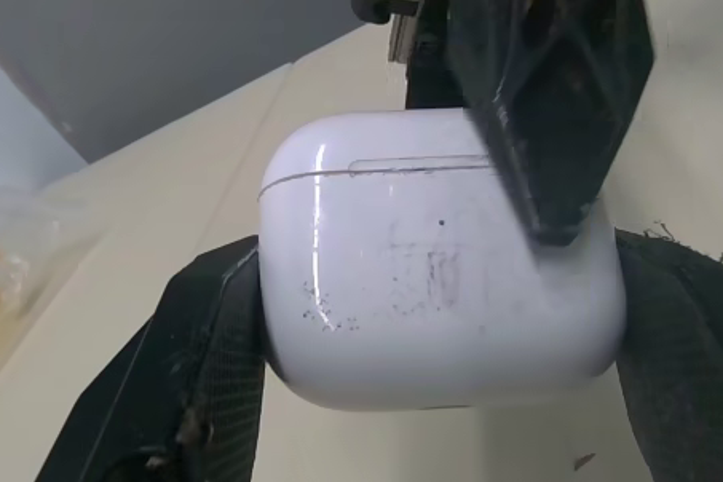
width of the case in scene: 48 mm.
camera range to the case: 81 mm.
